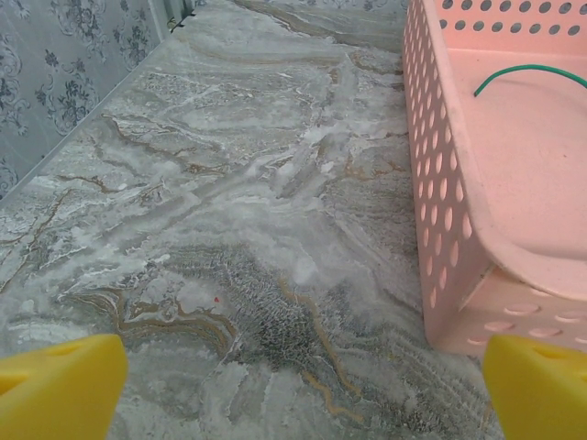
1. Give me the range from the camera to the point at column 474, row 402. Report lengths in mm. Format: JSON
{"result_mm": 140}
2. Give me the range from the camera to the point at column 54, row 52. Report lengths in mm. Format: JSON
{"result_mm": 300}
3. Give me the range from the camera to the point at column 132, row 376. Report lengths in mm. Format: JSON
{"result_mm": 148}
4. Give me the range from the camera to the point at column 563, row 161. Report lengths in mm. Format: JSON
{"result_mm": 221}
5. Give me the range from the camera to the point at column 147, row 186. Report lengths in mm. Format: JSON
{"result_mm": 217}
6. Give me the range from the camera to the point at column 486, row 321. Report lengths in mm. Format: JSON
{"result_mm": 118}
